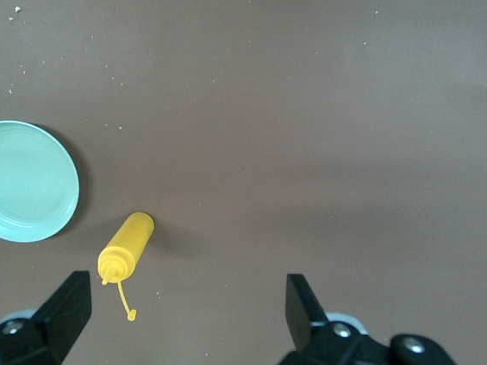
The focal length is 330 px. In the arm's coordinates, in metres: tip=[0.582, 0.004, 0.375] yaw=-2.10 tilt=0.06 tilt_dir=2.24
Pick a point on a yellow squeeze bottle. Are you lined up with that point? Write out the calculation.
Yellow squeeze bottle: pixel (118, 259)
Going straight down, the gripper lands at: (209, 157)
Error right in the image ≈ -0.109 m
Error up in the image ≈ -0.102 m
Image right, in the arm's axes = (cos(yaw), sin(yaw)) = (cos(-2.10), sin(-2.10)) = (-0.505, -0.863)
Image up, in the arm's axes = (-sin(yaw), cos(yaw)) = (0.863, -0.505)
Move = error right * image right + error up * image up = -0.109 * (-0.505, -0.863) + (-0.102) * (0.863, -0.505) = (-0.033, 0.146) m
Goal = tip + move = (0.582, 0.004) + (-0.033, 0.146) = (0.549, 0.150) m
Length of the move = sqrt((-0.033)^2 + 0.146^2) = 0.150 m
Lined up (within 0.02 m)? 0.150 >= 0.02, so no
